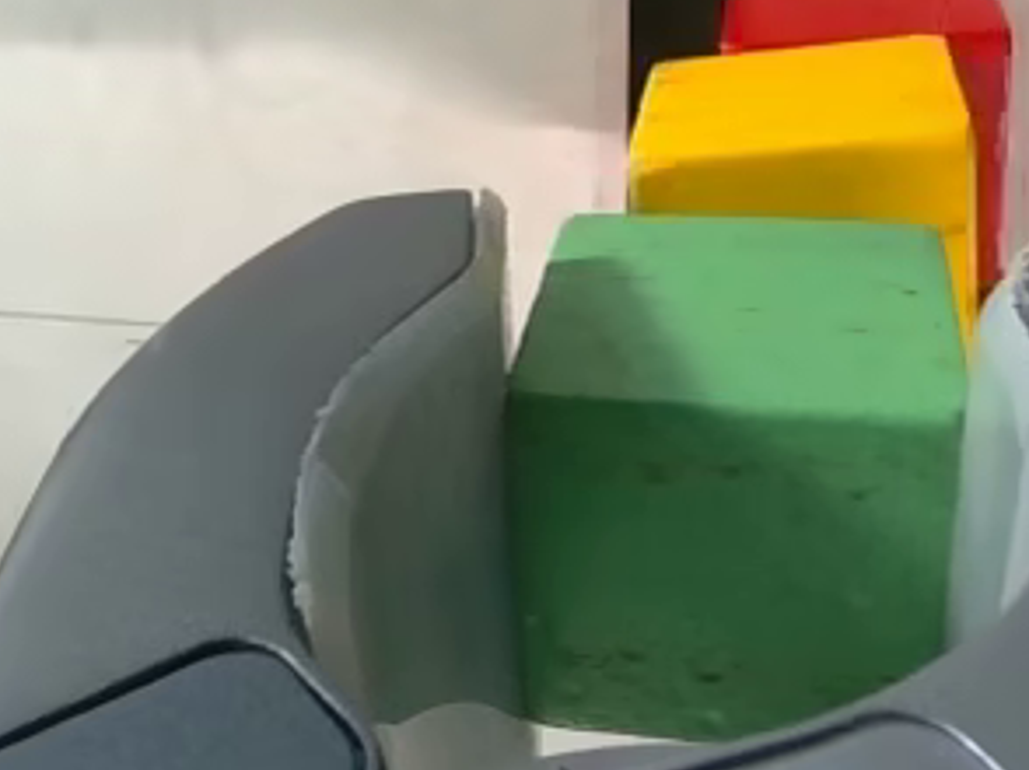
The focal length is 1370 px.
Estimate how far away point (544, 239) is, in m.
0.26
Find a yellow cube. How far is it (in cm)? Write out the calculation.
Pixel: (824, 127)
Endpoints: (631, 183), (974, 183)
Size in the image = 974 - 631 = 343 px
Actual size: about 4.0 cm
Distance from the camera = focal length * actual size / size in the image = 1370 * 4.0 / 343 = 16.0 cm
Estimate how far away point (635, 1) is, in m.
0.23
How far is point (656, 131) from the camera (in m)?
0.17
